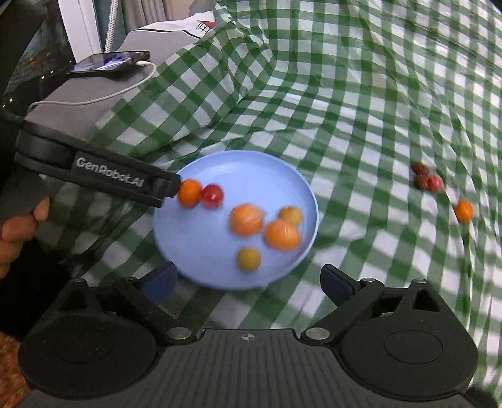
Q1. how wide the red tomato is?
(A) 6.4 cm (B) 3.0 cm
A1. (B) 3.0 cm

Q2. which of the blue plate and the red tomato does the camera see from farther away
(A) the blue plate (B) the red tomato
A2. (A) the blue plate

Q3. How far from the camera would you say the phone is?
(A) 10.9 cm (B) 6.9 cm (C) 17.0 cm (D) 26.8 cm
A3. (D) 26.8 cm

